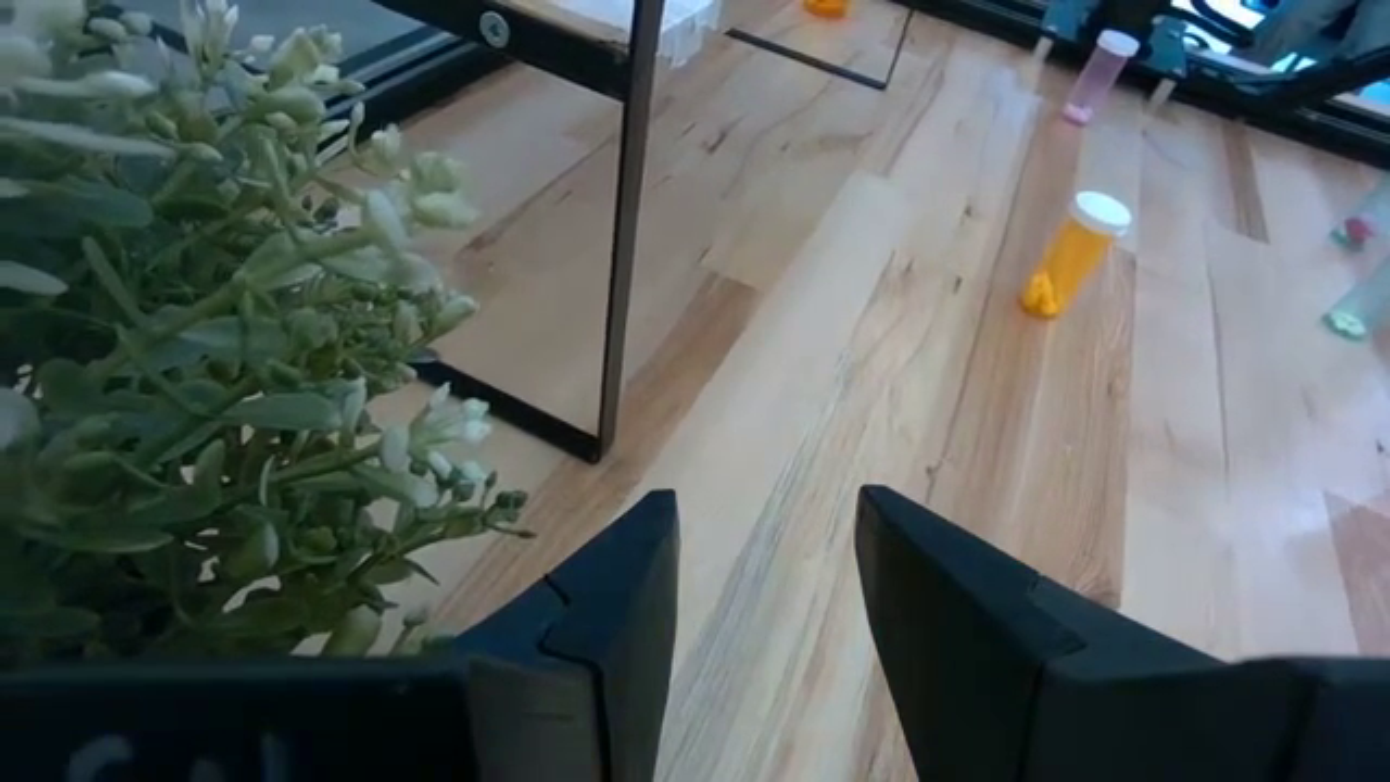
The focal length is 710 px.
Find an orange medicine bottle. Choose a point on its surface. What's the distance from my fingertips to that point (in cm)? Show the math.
Where the fingertips would meet: pixel (767, 521), depth ≈ 11.0 cm
Orange medicine bottle: pixel (1097, 220), depth ≈ 31.9 cm
Ahead = object depth − fingertip depth = 31.9 − 11.0 = 20.9 cm
Right of the fingertips ≈ 17.1 cm
Down from the fingertips ≈ -10.0 cm
Distance = √(ahead² + right² + down²) = √(20.9² + 17.1² + (-10.0)²) = 28.8 cm
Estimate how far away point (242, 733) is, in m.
0.036
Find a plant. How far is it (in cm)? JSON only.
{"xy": [220, 316], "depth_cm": 9.7}
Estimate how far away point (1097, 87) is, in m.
0.525
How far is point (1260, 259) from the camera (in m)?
0.447
